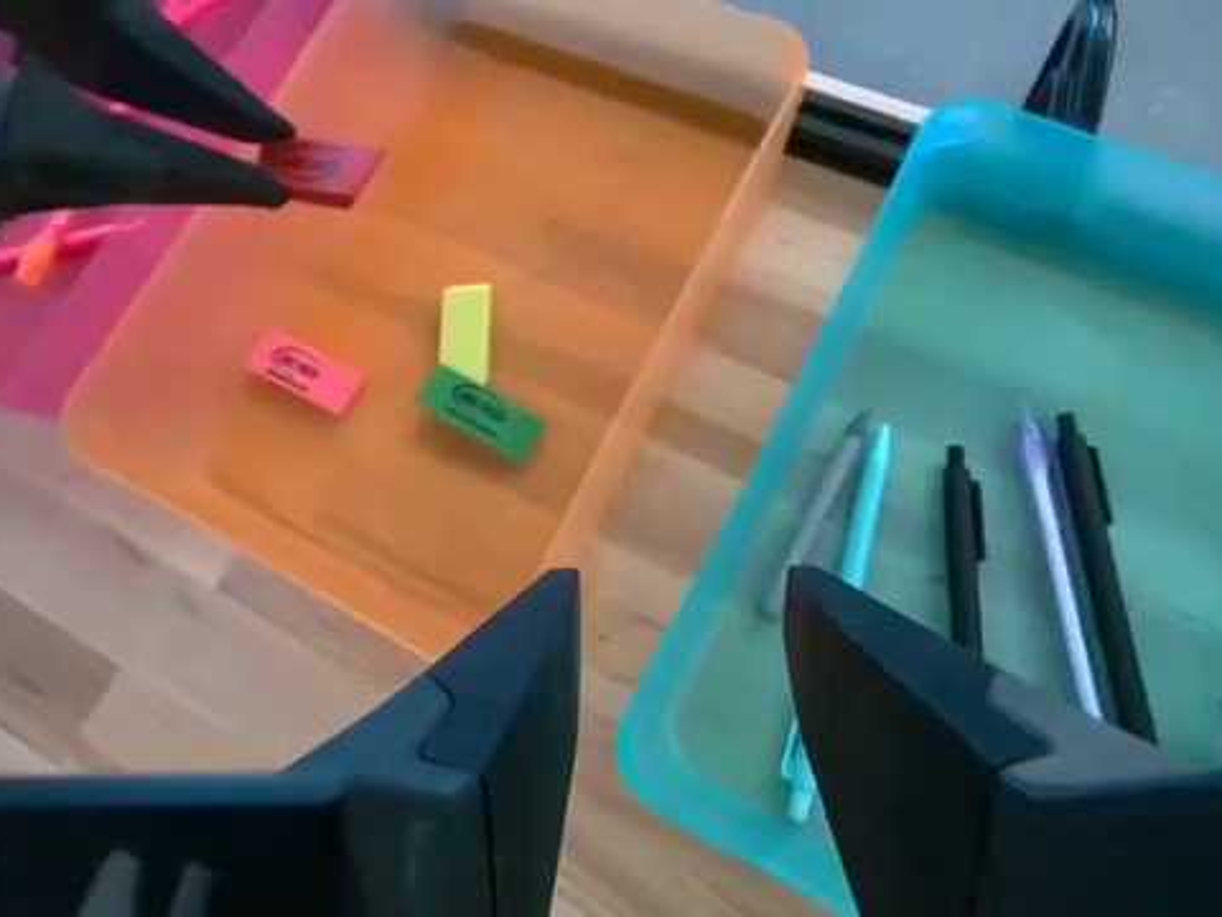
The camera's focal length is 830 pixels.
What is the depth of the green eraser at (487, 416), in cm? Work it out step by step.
True size: about 5.1 cm
Edge pixels: (428, 382), (536, 445)
Apparent size = sqrt((536 - 428)^2 + (445 - 382)^2) = 125 px
Distance from the camera = focal length * true size / apparent size = 830 * 5.1 / 125 = 33.9 cm
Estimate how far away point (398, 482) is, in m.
0.34
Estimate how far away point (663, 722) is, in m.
0.30
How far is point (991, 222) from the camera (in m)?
0.33
